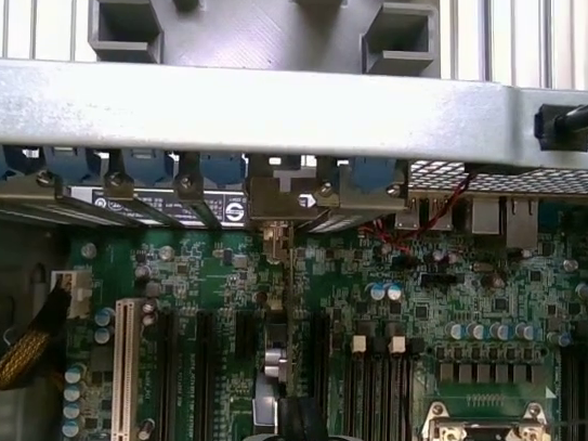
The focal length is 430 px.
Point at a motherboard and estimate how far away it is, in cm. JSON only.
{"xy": [432, 341], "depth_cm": 23.6}
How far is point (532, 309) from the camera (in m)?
0.240
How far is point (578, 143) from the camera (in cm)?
8.7
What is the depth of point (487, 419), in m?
0.235
